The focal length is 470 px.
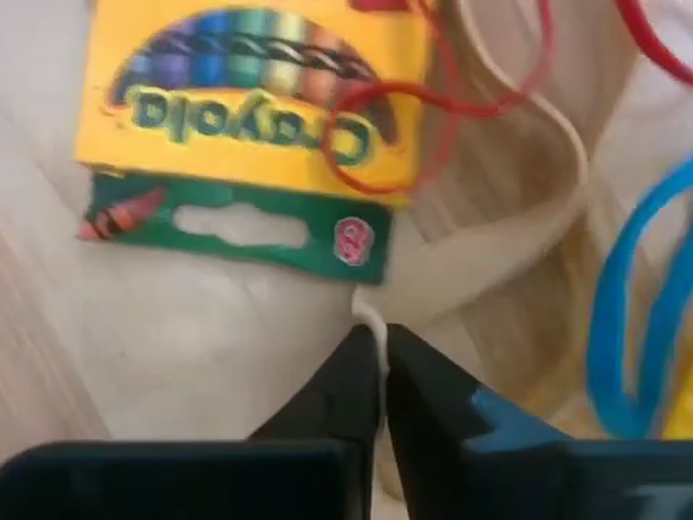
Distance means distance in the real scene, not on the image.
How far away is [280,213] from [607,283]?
0.081 m

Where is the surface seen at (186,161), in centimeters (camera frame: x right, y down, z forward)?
(-3.5, -2.2, 10.2)

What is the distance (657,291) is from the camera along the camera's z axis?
0.118 metres

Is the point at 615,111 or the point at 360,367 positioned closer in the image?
the point at 360,367

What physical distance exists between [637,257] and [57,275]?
143 mm

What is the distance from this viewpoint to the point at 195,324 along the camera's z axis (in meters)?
0.112

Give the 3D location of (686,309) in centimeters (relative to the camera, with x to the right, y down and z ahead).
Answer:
(8.5, 1.2, 11.7)

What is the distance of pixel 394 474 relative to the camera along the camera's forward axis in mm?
113

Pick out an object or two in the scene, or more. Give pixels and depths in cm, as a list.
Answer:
- crayon box [253,136]: 10.2 cm

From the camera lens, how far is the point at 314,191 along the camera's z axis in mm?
105

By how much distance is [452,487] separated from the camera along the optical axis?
0.060 metres

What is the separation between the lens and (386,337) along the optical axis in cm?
9.8

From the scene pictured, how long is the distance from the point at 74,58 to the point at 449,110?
0.294ft

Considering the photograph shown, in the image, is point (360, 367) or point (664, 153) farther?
point (664, 153)

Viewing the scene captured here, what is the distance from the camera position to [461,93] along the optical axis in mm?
110

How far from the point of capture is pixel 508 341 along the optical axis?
116 millimetres

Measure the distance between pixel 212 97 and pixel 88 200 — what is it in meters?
0.040
